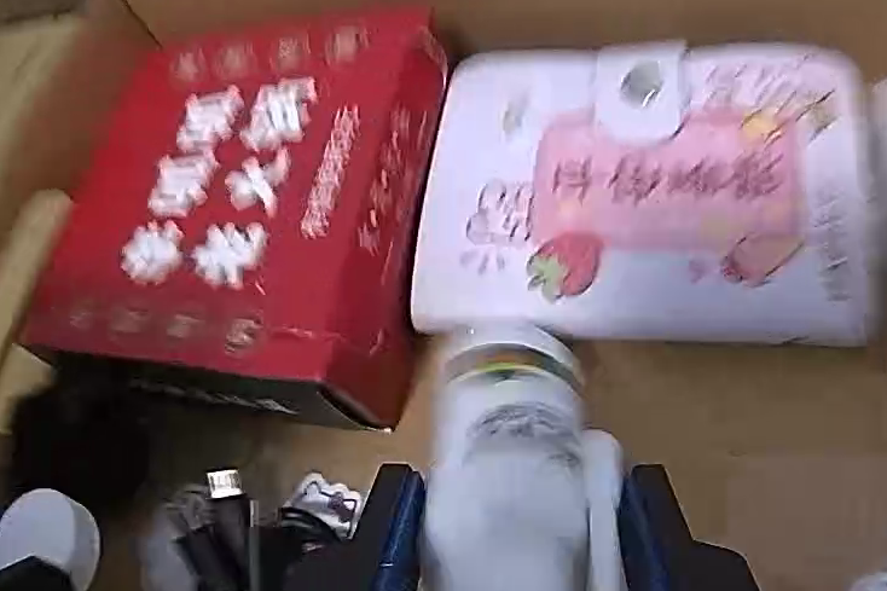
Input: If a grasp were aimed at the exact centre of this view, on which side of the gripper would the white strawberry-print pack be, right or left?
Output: Right
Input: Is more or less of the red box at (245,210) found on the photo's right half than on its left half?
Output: Less
